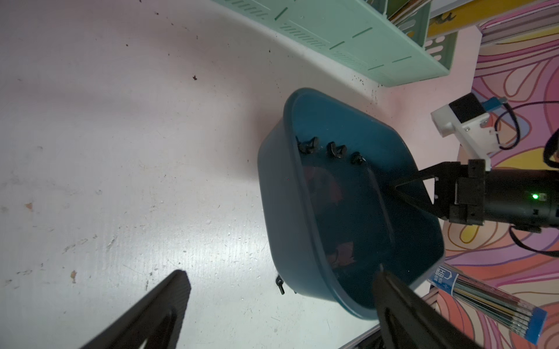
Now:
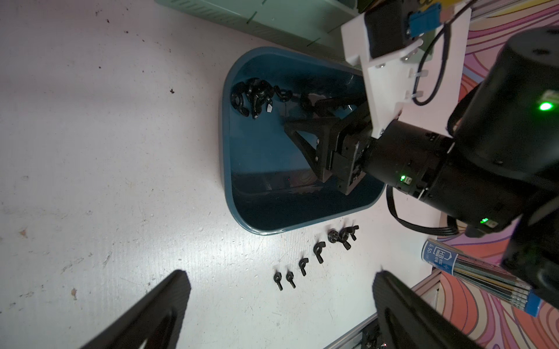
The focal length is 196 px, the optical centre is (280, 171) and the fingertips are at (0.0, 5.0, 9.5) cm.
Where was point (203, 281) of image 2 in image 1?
[206, 277]
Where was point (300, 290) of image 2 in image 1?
[301, 297]
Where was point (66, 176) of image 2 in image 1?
[80, 152]
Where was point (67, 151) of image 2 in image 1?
[84, 127]
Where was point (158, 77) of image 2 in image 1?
[183, 62]
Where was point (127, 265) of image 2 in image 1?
[130, 252]
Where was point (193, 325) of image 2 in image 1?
[191, 322]
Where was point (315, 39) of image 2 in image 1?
[339, 43]
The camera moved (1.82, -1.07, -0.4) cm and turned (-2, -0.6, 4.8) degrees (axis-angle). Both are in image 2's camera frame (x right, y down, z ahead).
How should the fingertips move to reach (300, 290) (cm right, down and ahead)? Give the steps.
Same point in image 1: (301, 297)
Lens distortion: small, but non-square pixels can throw off triangulation
Depth ≈ 32.0 cm
Right of the camera ≈ 3.3 cm
Down from the camera ≈ 18.4 cm
From the fingertips = (right, down, depth) - fingertips = (3.3, 18.4, 32.0) - (0.0, 5.0, 9.5) = (3.3, 13.4, 22.5) cm
If I closed now, would that point be between the fingertips? no
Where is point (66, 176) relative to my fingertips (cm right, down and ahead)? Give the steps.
Same point in image 1: (80, 152)
Lens distortion: small, but non-square pixels can throw off triangulation
Depth ≈ 16.0 cm
Right of the camera = (x - centre x) × depth / focal length = (66 - 280) × 16.0 / 196 = -17.5 cm
Down from the camera = (y - centre y) × depth / focal length = (176 - 171) × 16.0 / 196 = 0.4 cm
From the fingertips = (right, down, depth) - fingertips = (-17.5, 0.4, 16.0) - (0.0, 5.0, 9.5) = (-17.5, -4.6, 6.5) cm
If I closed now, would that point be between the fingertips? no
